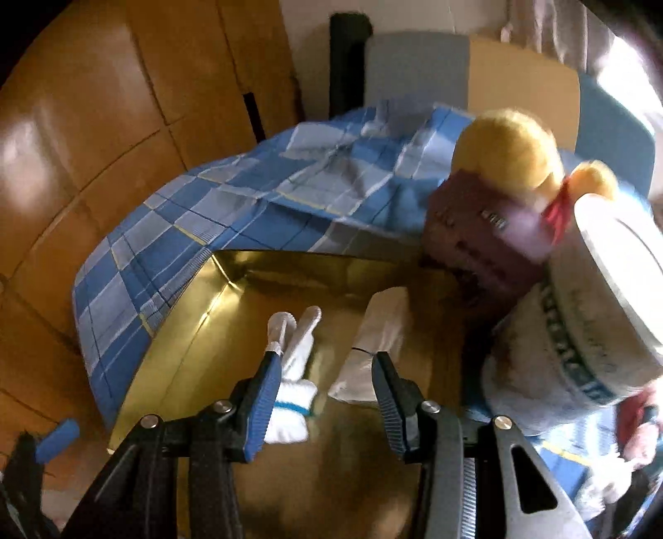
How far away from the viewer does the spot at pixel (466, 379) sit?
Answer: 19.2 cm
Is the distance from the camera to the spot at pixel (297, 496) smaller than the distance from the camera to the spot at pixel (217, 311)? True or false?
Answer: true
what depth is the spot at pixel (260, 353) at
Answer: 24.3 cm
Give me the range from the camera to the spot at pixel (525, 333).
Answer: 13.1 cm
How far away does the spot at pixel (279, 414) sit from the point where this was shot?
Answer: 16.2 cm
